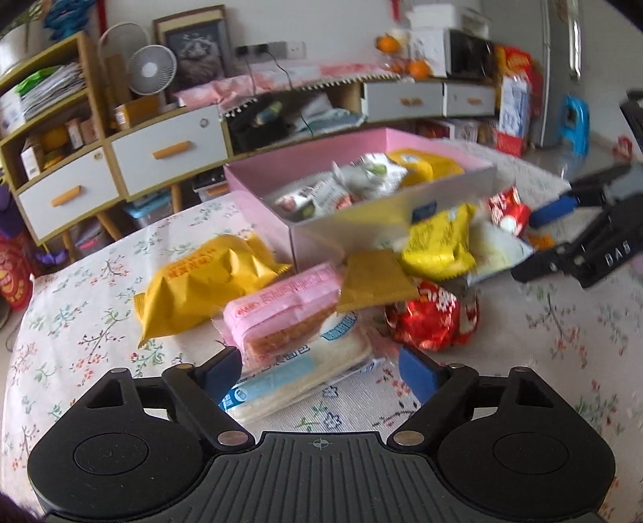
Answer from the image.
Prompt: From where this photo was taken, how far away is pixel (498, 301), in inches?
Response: 7.4 in

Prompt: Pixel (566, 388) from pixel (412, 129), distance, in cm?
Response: 173.2 cm

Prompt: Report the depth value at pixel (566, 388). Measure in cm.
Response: 12.6 cm

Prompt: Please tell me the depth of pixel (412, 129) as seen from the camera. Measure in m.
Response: 1.539 m

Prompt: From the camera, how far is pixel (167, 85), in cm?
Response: 77.7 cm

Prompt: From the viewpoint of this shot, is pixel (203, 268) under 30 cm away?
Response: yes

